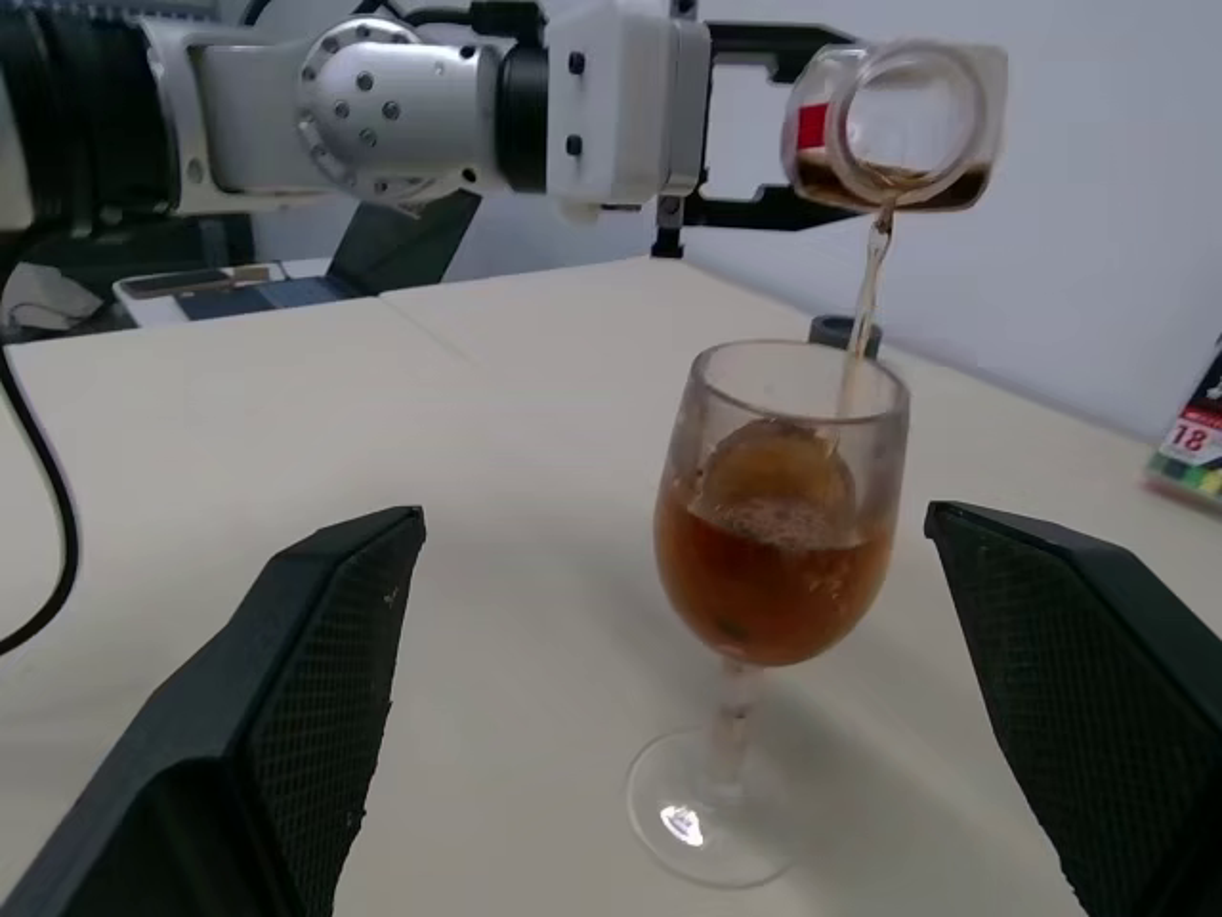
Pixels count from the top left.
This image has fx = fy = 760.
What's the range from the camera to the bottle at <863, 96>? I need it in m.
0.197 metres.
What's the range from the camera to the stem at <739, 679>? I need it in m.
0.264 metres.
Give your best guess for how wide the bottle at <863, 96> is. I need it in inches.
2.2 inches.
